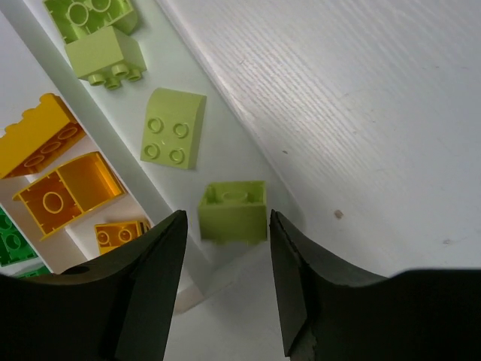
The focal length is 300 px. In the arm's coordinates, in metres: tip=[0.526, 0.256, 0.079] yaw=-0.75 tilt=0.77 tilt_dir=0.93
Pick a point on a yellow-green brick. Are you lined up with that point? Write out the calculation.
Yellow-green brick: pixel (234, 213)
Going straight down, the gripper lands at: (228, 217)
Offset right in the image ≈ 0.003 m
Offset up in the image ≈ 0.003 m
Image right, in the arm's axes = (cos(yaw), sin(yaw)) = (cos(-0.75), sin(-0.75)) = (0.732, -0.682)
Image up, in the arm's axes = (-sin(yaw), cos(yaw)) = (0.682, 0.732)
Move = offset right × image right + offset up × image up = 0.003 × (0.732, -0.682) + 0.003 × (0.682, 0.732) = (0.004, 0.000) m
New position = tip + move = (0.526, 0.256) + (0.004, 0.000) = (0.530, 0.256) m
Distance to move = √(0.004² + 0.000²) = 0.004 m
Lined up (within 0.02 m)? 0.004 < 0.02, so yes
